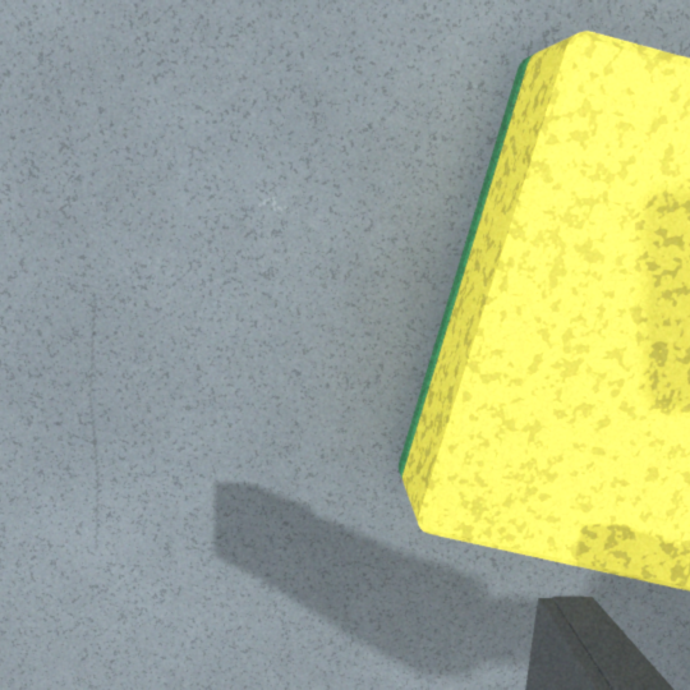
(1) Figure out whether the sponge located at <599, 323> lies left or right of the hand.
Solution: right
(2) Figure out whether point <174, 32> lies left or right of the hand.
Solution: left
(3) Forward gap along the tool axis between gripper tips and the sponge located at <599, 323>, in cm? Just the number.
Solution: 4.1
(4) how much further forward from the jaw tips to point <251, 304>
[cm] Just the number.
Solution: 7.5
(5) How far forward, along the gripper's axis, is point <294, 590> from the tips of the jaws, in cm? Just the number.
Solution: 7.4
(6) How far ahead of the fingertips, along the gripper's axis, is point <174, 32>, in cm? Just the number.
Solution: 7.6
(7) Point <251, 304> relative to the end effector axis, up/down, as seen from the wrist camera, in cm? Just the number. Count up as positive.
Solution: +4.2
(8) In the gripper frame, how far must I translate up or down so I'm aligned with the sponge located at <599, 323>, in cm? Just the number. Use signs: + is up.
Solution: +4.4
